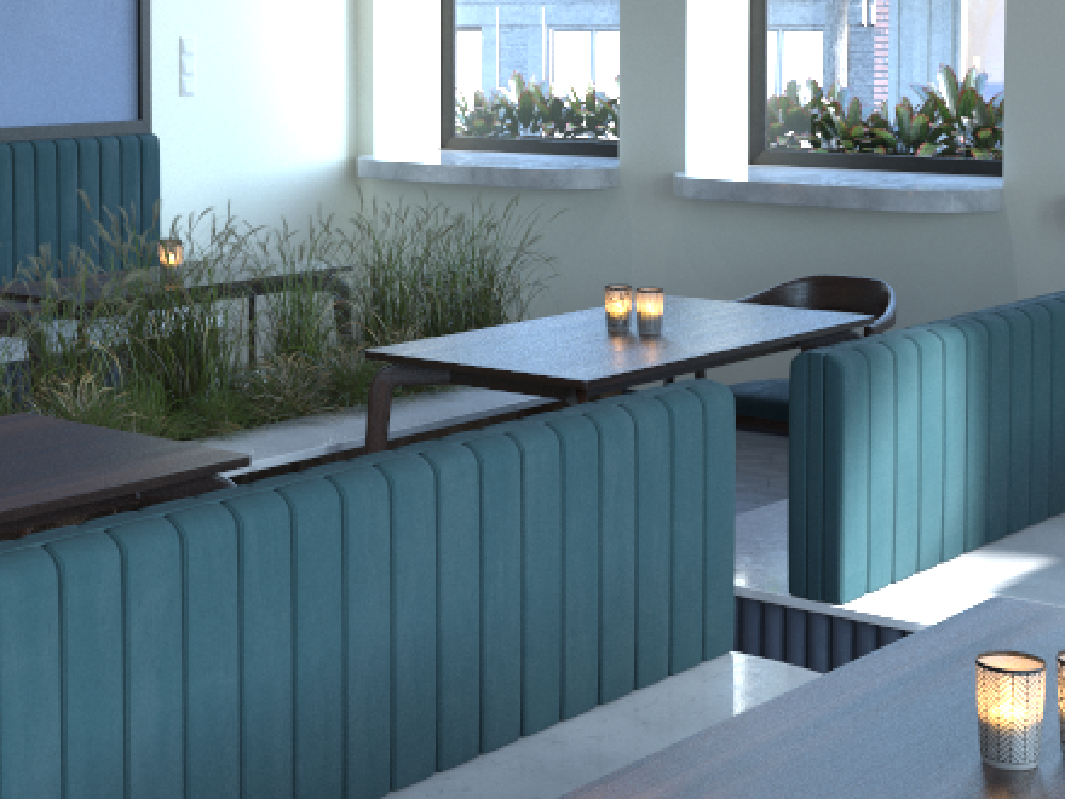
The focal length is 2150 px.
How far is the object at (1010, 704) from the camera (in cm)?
249.9
